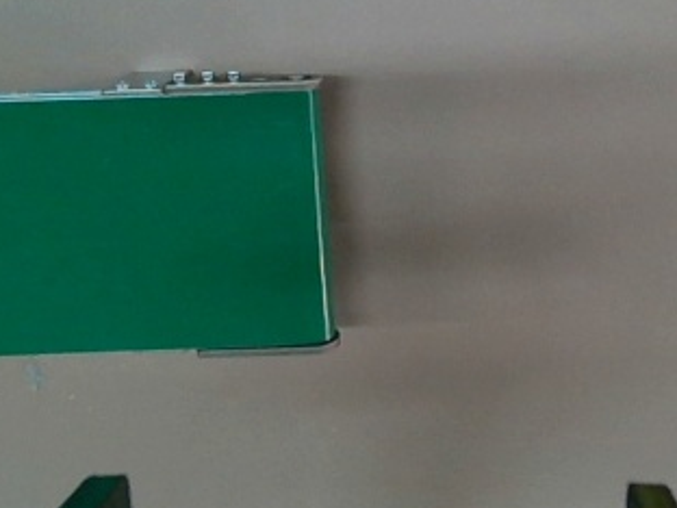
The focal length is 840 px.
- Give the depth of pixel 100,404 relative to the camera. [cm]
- 60.8 cm or so.
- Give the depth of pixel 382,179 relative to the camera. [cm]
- 52.9 cm or so.
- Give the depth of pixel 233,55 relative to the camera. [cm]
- 50.8 cm or so.
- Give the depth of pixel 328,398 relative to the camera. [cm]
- 59.1 cm or so.
